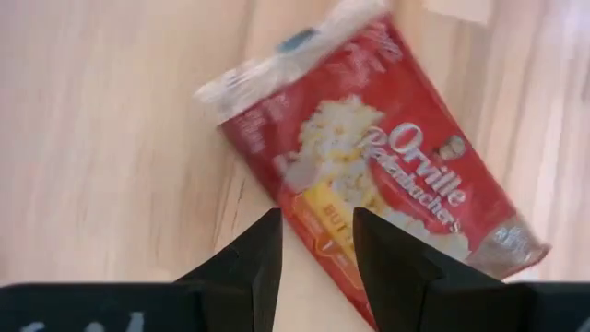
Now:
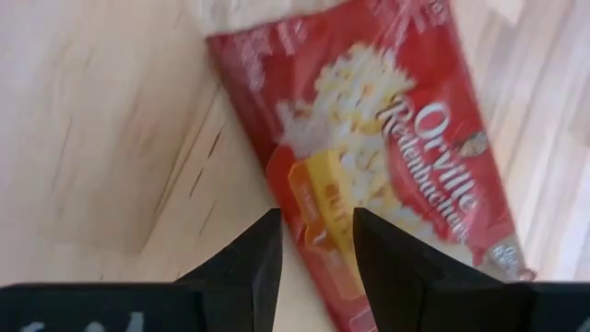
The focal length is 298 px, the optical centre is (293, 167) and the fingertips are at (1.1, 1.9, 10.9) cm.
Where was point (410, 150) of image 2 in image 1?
[391, 165]
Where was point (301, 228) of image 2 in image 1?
[312, 240]
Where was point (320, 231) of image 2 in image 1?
[327, 240]
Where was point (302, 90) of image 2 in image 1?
[291, 144]
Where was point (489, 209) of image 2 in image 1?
[481, 199]
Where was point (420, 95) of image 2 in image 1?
[391, 120]
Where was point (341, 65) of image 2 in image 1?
[315, 119]
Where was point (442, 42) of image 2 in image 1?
[404, 73]
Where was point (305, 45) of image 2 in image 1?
[288, 110]
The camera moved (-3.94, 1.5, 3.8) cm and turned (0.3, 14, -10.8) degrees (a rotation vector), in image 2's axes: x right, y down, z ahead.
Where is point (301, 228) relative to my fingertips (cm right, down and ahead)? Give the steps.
Same point in image 1: (312, 240)
Lens distortion: small
Without the rotation = (312, 240) rotated by (-0.3, -14, 10.8) degrees = (224, 238)
Shift in x = 224 - 301 = -77 px
Pixels from centre = 224 - 293 = -69 px
Depth = (focal length * move right - pixels from centre * move ahead) / shift = (298 * (-3.94) - (-69) * 3.8) / (-77) = (-1174.12 - (-262.2)) / (-77) = -911.92 / (-77) = 11.8 cm
Right of the camera = (x - centre x) * depth / focal length = (301 - 293) * 11.8 / 298 = 0.3 cm
Down from the camera = (y - centre y) * depth / focal length = (228 - 167) * 11.8 / 298 = 2.4 cm
From the fingertips = (right, down, depth) - fingertips = (0.3, 2.4, 11.8) - (1.1, 1.9, 10.9) = (-0.8, 0.5, 0.9) cm
Would the fingertips close on that exact spot? maybe
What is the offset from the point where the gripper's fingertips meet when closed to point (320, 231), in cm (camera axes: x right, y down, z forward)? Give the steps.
Same point in image 1: (327, 240)
Lens distortion: small
Without the rotation = (327, 240) rotated by (-0.3, -14, 10.8) degrees = (240, 240)
Shift in x = 240 - 320 = -80 px
Pixels from centre = 240 - 293 = -53 px
Depth = (focal length * move right - pixels from centre * move ahead) / shift = (298 * (-3.94) - (-53) * 3.8) / (-80) = (-1174.12 - (-201.4)) / (-80) = -972.72 / (-80) = 12.2 cm
Right of the camera = (x - centre x) * depth / focal length = (320 - 293) * 12.2 / 298 = 1.1 cm
Down from the camera = (y - centre y) * depth / focal length = (231 - 167) * 12.2 / 298 = 2.6 cm
From the fingertips = (right, down, depth) - fingertips = (1.1, 2.6, 12.2) - (1.1, 1.9, 10.9) = (0.0, 0.7, 1.3) cm
Would the fingertips close on that exact spot? maybe
